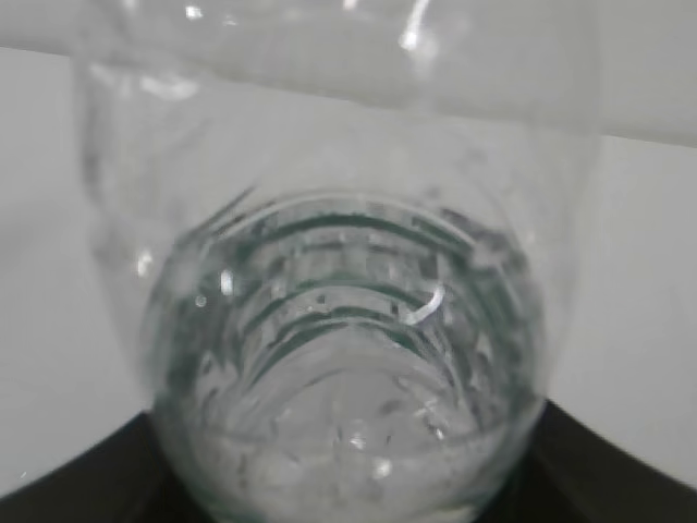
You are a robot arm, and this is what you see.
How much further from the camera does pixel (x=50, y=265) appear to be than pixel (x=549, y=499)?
around 23.8 centimeters
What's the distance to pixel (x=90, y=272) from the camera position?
around 29.9 centimeters
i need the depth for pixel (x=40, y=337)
around 26.1 centimeters
